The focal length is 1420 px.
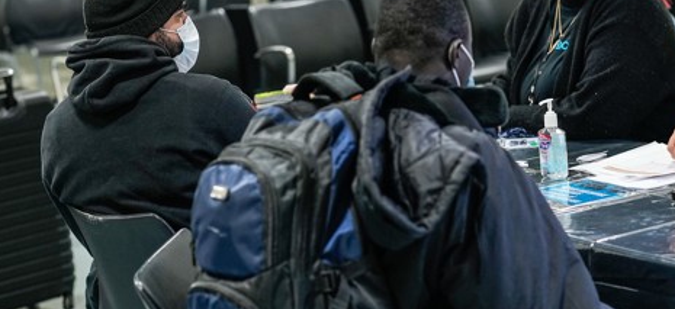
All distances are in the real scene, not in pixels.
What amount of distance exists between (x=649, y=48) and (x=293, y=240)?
162cm

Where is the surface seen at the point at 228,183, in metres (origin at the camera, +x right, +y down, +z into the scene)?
(-0.14, 0.04, 1.84)

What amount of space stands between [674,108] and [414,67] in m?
1.28

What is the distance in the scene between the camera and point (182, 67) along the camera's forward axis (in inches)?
116

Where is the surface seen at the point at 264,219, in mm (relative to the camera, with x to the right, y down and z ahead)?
(-93, 84, 1822)

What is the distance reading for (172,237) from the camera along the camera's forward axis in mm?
2356

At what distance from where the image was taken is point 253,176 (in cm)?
183

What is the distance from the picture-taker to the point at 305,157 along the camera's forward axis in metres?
1.85

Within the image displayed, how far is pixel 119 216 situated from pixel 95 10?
0.47 metres

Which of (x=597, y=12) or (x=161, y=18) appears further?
(x=597, y=12)

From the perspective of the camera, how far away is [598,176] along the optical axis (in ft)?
9.34

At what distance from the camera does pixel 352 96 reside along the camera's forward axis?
81.0 inches

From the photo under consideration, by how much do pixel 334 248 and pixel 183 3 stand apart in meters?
1.04

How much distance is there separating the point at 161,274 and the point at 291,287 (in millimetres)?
413

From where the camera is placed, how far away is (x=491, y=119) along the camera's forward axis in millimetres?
2141

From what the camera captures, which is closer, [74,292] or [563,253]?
[563,253]

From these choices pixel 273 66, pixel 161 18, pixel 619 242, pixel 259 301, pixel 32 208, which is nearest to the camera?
pixel 259 301

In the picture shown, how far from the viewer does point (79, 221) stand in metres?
2.55

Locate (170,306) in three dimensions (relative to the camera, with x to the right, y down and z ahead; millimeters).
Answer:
(-258, 235, 2189)

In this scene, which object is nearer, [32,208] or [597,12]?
[597,12]

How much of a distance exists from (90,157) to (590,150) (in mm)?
1159

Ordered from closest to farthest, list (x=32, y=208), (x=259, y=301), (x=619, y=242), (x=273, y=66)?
(x=259, y=301) < (x=619, y=242) < (x=32, y=208) < (x=273, y=66)

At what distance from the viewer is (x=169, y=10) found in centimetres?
273
